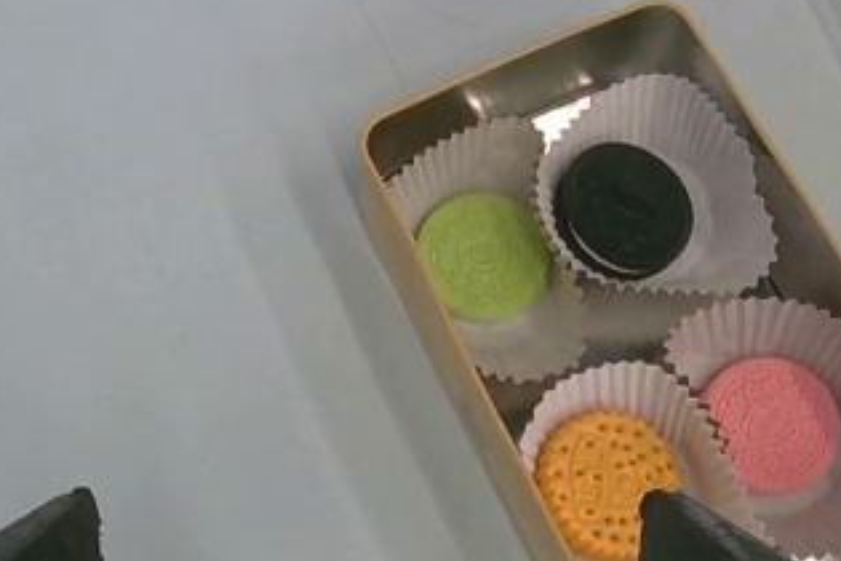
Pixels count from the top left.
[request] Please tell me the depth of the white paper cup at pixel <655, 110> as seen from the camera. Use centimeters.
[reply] I'd say 34 cm.
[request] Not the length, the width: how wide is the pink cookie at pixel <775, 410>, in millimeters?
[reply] 36 mm or so.
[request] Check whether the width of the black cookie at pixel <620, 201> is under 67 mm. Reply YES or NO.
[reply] YES
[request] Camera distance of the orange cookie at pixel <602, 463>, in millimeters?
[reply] The depth is 319 mm.
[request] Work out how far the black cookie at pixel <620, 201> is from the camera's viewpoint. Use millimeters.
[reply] Approximately 340 mm.
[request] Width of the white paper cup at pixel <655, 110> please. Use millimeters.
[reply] I'd say 69 mm.
